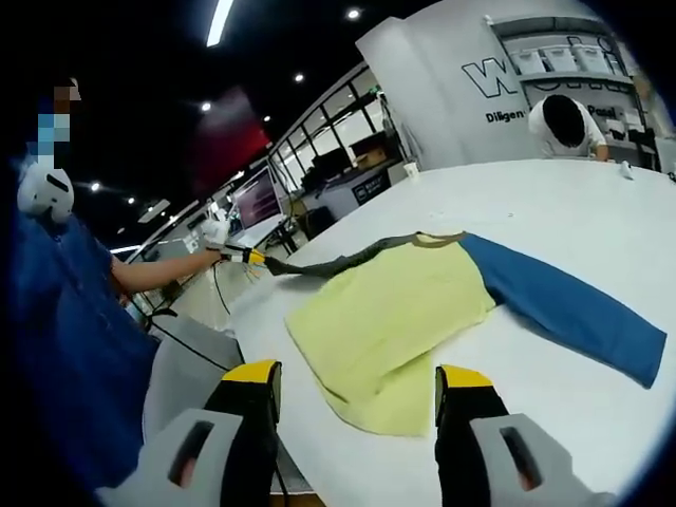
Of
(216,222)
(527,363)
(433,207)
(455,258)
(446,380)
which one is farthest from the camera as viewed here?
(433,207)

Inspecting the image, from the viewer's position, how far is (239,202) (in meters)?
1.06

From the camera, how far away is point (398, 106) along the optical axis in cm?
227.5

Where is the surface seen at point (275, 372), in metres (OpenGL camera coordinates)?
(-0.035, -0.051, -0.093)

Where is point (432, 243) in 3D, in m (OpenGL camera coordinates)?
(0.181, 0.045, -0.455)

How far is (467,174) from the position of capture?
791mm

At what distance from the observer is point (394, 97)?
7.310 ft

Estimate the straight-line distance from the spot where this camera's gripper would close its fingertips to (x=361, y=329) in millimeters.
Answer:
220

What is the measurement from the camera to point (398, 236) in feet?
1.89

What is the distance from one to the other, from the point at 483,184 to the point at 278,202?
0.81m

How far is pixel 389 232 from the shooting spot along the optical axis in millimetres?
623

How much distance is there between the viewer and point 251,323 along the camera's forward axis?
0.52m

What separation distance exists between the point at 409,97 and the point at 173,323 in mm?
3038

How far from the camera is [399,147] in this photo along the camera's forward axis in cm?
251.5

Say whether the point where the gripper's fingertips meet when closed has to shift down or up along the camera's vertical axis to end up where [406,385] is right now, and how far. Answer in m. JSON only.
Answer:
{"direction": "down", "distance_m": 0.086}

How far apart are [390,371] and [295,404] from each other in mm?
144

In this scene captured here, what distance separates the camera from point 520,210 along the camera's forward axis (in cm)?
40.3

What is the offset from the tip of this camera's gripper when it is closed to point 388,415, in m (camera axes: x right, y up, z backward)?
(0.032, -0.111, -0.074)

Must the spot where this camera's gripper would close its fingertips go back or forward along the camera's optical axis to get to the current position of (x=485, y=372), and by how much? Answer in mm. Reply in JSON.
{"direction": "forward", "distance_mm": 62}

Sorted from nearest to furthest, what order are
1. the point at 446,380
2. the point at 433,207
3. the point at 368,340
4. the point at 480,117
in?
the point at 446,380
the point at 368,340
the point at 433,207
the point at 480,117

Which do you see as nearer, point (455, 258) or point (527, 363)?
point (527, 363)

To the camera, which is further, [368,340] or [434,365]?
[368,340]

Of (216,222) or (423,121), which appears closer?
(216,222)

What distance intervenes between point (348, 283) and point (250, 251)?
1.013 ft

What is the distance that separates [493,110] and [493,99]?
13.4cm

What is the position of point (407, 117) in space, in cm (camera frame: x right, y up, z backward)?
(74.8, 186.6, -231.7)

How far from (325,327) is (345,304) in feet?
0.20
